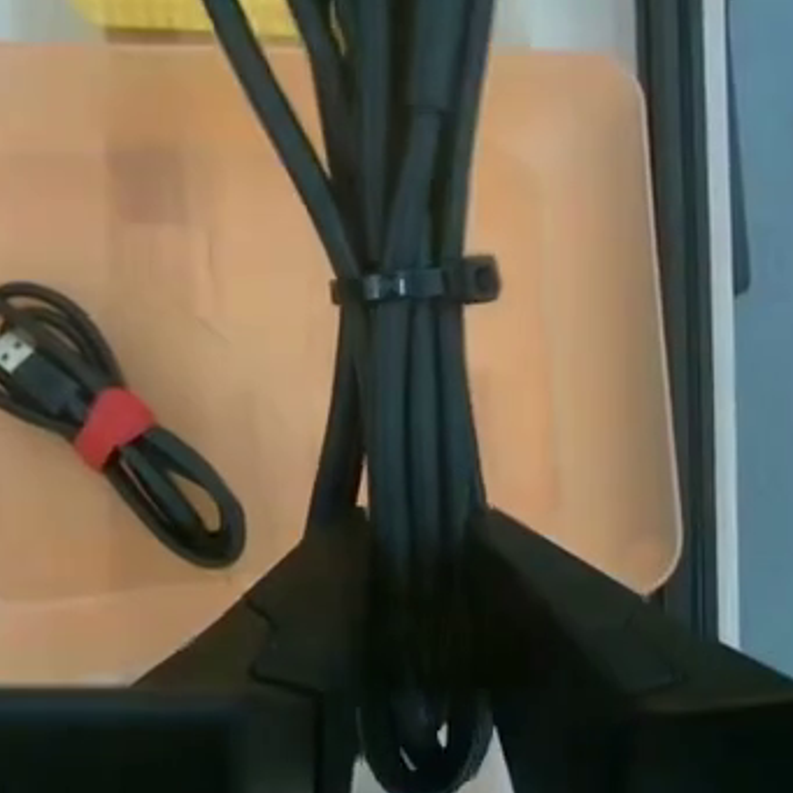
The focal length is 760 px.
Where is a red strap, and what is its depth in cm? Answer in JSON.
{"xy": [119, 419], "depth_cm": 25.9}
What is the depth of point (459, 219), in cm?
9.8
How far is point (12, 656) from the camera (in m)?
0.28
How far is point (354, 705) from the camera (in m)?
0.09
